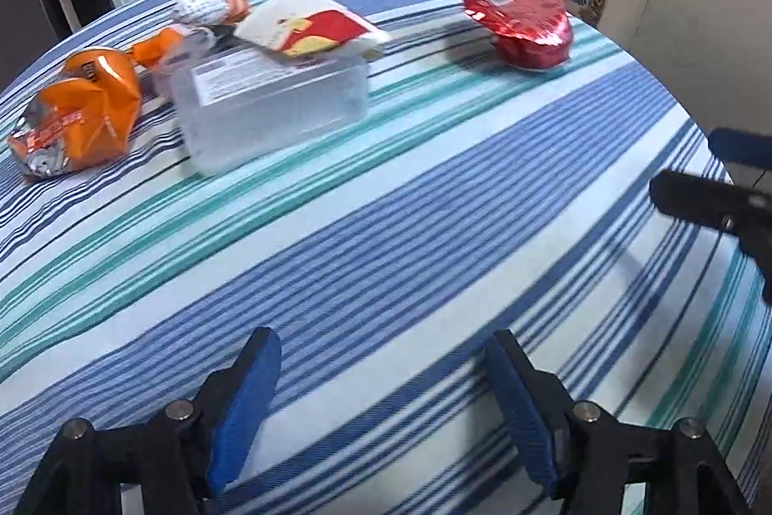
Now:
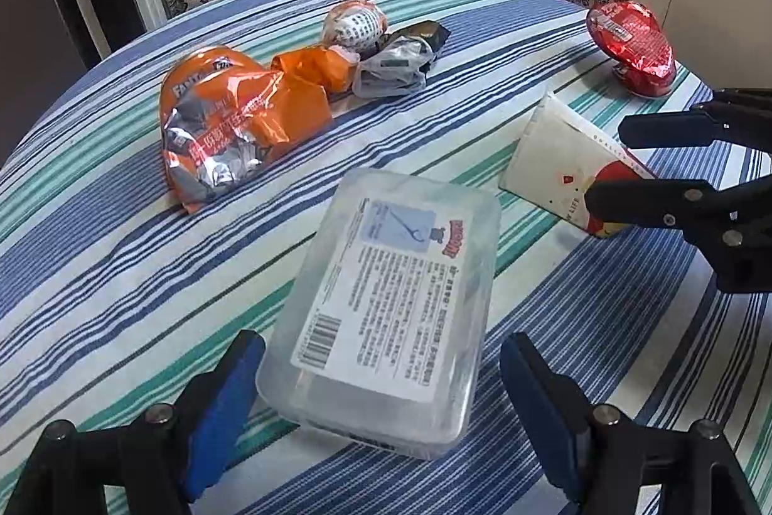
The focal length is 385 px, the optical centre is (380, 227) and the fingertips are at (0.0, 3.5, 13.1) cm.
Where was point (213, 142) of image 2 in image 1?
[45, 137]
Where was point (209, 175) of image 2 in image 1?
[34, 164]
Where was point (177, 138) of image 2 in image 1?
[20, 131]
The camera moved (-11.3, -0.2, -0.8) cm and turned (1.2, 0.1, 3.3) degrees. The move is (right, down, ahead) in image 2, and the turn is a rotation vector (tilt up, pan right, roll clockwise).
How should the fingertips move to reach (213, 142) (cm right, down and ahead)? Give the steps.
In image 1: (45, 137)
Lens distortion: too large to triangulate
Depth ≈ 15.7 cm
Right of the camera ≈ -7.5 cm
Down from the camera ≈ -3.8 cm
From the fingertips = (right, down, depth) - fingertips = (-7.5, -3.8, 15.7) - (0.0, 3.5, 13.1) = (-7.5, -7.3, 2.6) cm
Between the fingers? no
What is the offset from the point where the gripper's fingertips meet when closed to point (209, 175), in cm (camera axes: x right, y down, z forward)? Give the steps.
In image 1: (34, 164)
Lens distortion: too large to triangulate
Depth ≈ 15.8 cm
Right of the camera ≈ -7.6 cm
Down from the camera ≈ -2.3 cm
From the fingertips = (right, down, depth) - fingertips = (-7.6, -2.3, 15.8) - (0.0, 3.5, 13.1) = (-7.6, -5.8, 2.7) cm
Between the fingers? no
